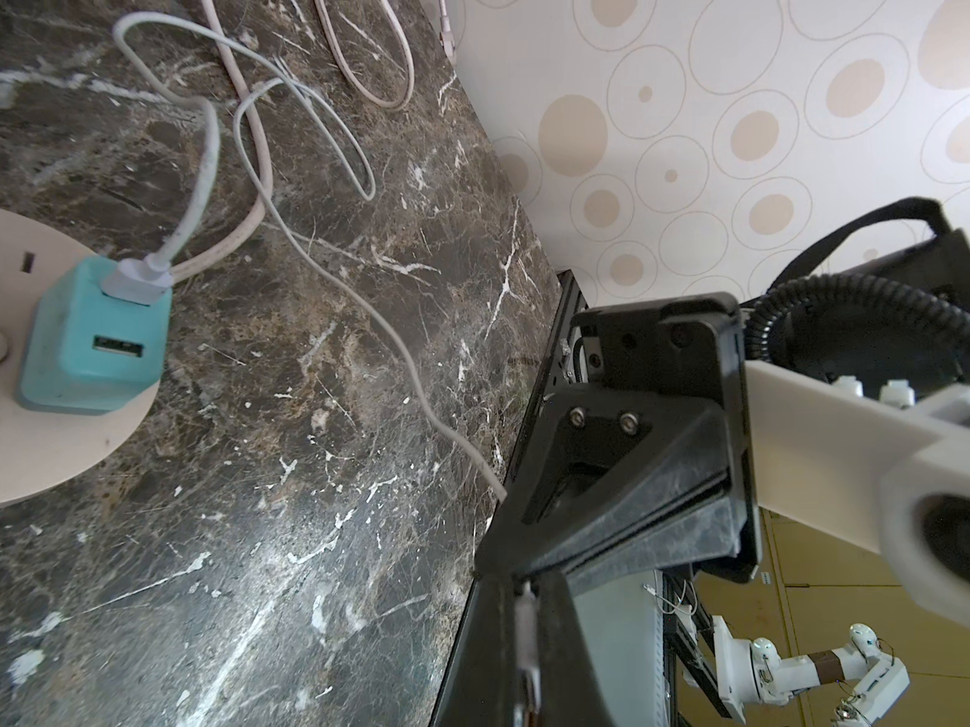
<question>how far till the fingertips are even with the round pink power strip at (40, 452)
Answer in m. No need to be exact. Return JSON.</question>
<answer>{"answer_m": 0.05}</answer>
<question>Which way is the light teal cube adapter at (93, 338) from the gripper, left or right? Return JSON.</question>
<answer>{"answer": "left"}</answer>
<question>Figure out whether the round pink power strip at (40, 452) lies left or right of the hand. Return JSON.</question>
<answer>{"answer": "left"}</answer>
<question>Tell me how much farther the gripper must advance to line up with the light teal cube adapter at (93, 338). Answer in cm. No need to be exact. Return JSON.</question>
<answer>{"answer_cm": 6}</answer>
